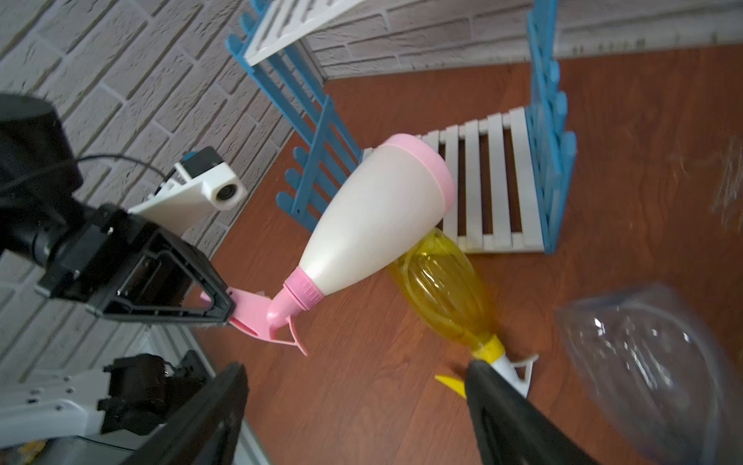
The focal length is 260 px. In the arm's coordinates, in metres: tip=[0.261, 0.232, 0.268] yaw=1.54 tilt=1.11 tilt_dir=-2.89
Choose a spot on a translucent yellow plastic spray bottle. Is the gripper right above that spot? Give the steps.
Translucent yellow plastic spray bottle: at (434, 275)
Going straight down, the gripper lands at: (478, 399)
Gap right in the image ≈ -0.008 m
Gap up in the image ≈ 0.107 m
Image right, in the arm's axes = (cos(yaw), sin(yaw)) = (cos(1.54), sin(1.54)) = (0.031, 1.000)
Image up, in the arm's axes = (-sin(yaw), cos(yaw)) = (-1.000, 0.031)
Move = gap right · image right + gap up · image up = -0.008 · (0.031, 1.000) + 0.107 · (-1.000, 0.031) = (-0.107, -0.005) m
New position = tip + move = (0.261, 0.232) + (-0.107, -0.005) = (0.154, 0.227) m
Length of the move = √((-0.107)² + (-0.005)²) = 0.107 m
Lined up (within 0.02 m)? 0.107 ≥ 0.02, so no
